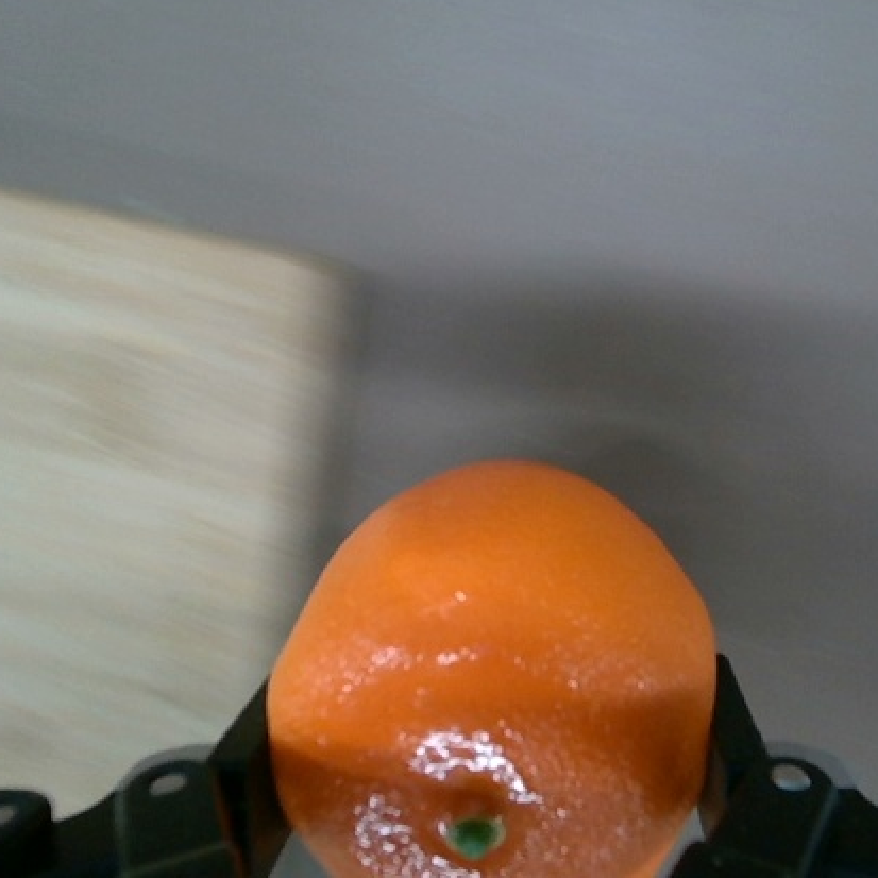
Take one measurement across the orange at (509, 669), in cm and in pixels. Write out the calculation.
True size ≈ 6.6 cm
Edge pixels: (273, 669), (713, 669)
Size in the image = 713 - 273 = 440 px
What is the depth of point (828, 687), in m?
0.260
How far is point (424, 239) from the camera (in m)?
0.237
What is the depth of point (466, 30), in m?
0.224
